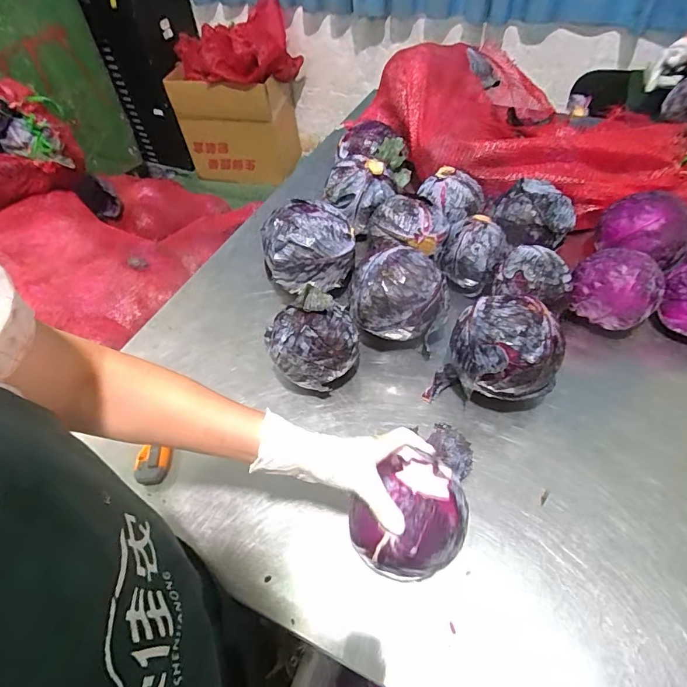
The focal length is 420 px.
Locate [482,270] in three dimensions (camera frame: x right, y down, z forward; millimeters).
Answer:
(220, -116, 669)

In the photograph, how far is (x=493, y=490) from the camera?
0.52 m

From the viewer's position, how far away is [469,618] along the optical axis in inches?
16.91

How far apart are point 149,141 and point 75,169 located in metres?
1.47

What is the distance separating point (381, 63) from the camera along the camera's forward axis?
199.6 cm

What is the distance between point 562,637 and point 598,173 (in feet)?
2.41

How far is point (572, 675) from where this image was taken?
399 mm

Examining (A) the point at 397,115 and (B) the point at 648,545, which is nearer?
(B) the point at 648,545

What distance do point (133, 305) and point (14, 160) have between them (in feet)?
1.57

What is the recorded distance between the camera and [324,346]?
54.1 cm

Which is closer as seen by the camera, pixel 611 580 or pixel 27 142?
pixel 611 580

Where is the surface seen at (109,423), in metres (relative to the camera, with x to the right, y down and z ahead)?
(-0.201, 0.068, 0.365)

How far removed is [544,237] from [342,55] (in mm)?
1786

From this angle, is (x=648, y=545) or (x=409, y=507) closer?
(x=409, y=507)

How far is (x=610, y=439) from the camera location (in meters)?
0.56

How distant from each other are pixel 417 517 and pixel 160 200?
1290 millimetres

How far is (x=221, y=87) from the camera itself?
196.7cm

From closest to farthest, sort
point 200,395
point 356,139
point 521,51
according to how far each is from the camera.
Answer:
point 200,395 → point 356,139 → point 521,51

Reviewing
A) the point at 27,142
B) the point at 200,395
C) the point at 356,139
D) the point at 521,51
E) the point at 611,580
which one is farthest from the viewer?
the point at 521,51

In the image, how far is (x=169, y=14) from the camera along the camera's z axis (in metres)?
1.93

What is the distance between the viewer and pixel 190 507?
0.52 meters

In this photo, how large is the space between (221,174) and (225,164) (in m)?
0.06

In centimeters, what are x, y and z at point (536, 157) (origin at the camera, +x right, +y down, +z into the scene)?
(34.9, -33.7, 76.8)
